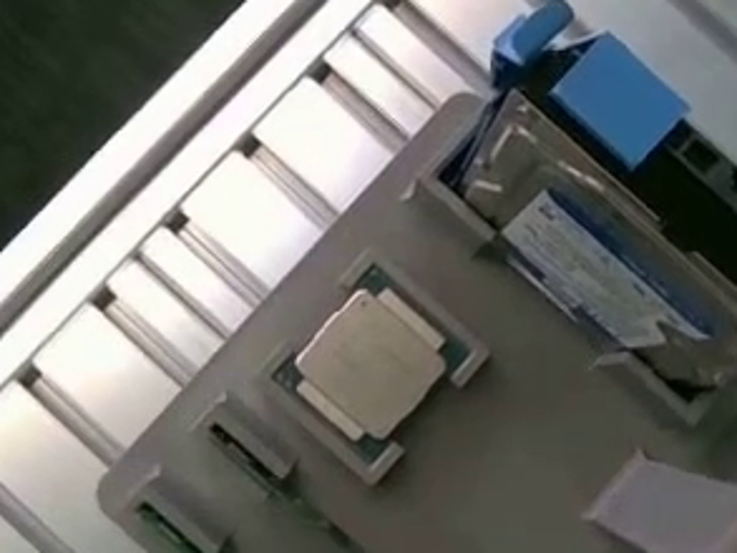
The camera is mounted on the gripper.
Query: When a scanner sweeps this picture from top to bottom, does it reach the hard drive at x=645, y=255 earlier than the gray fixture at x=544, y=481?
a. no
b. yes
Result: b
Query: If the processor chip at x=376, y=363 and the gray fixture at x=544, y=481 traded places in a tray, with the processor chip at x=376, y=363 moving to where the gray fixture at x=544, y=481 is, which way in the image would the processor chip at x=376, y=363 move, right or left?
a. right
b. left
Result: a
Query: In Hebrew reading order, which of the gray fixture at x=544, y=481 or the processor chip at x=376, y=363 would be read last?
a. the processor chip
b. the gray fixture
Result: a
Query: Which wording, closer to or farther from, turns 'the gray fixture at x=544, y=481 is ___ the lens than the hard drive at x=645, y=255' into an incorrect statement?
a. farther from
b. closer to
Result: b
Query: Stretching a string straight from the camera to each, which of the hard drive at x=645, y=255 or the gray fixture at x=544, y=481 needs less string?
a. the hard drive
b. the gray fixture
Result: a
Query: Which side of the frame, left or right, holds the hard drive at x=645, y=255?
a. left
b. right
Result: b
